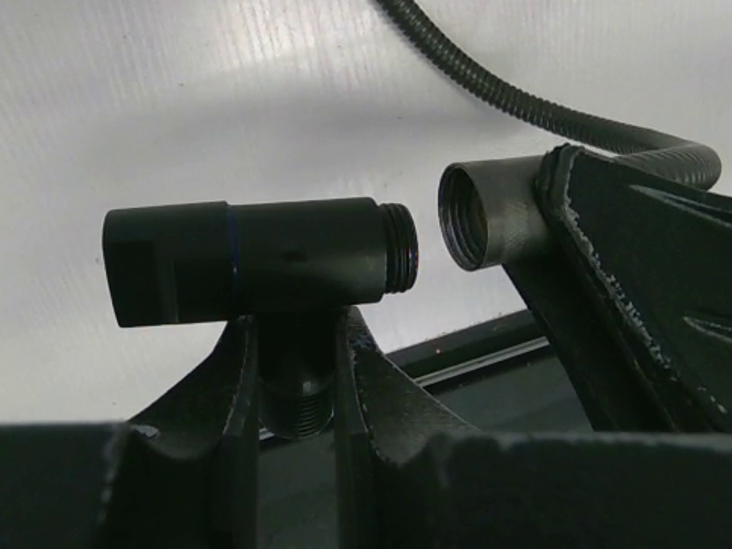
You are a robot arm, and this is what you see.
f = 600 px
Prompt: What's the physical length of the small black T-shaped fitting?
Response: I'd put the small black T-shaped fitting at 2.4 inches.

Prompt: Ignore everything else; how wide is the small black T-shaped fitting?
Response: Best guess: 0.9 inches.

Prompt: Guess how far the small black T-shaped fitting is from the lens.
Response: Its depth is about 4.5 inches.

